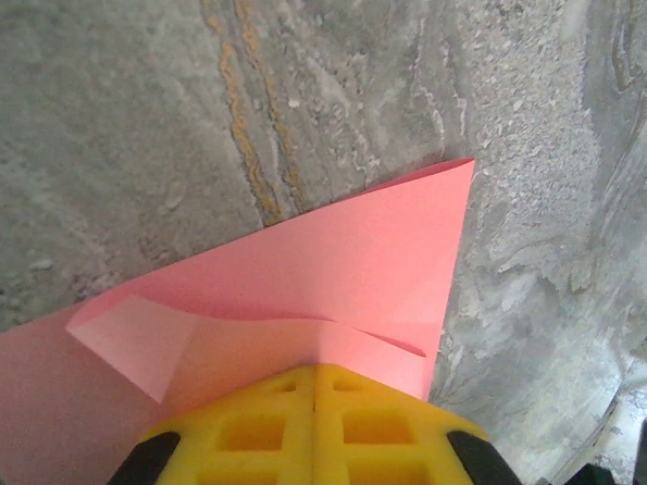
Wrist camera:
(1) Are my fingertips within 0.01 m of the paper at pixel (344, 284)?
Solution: no
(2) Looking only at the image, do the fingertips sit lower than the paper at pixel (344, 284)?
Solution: yes
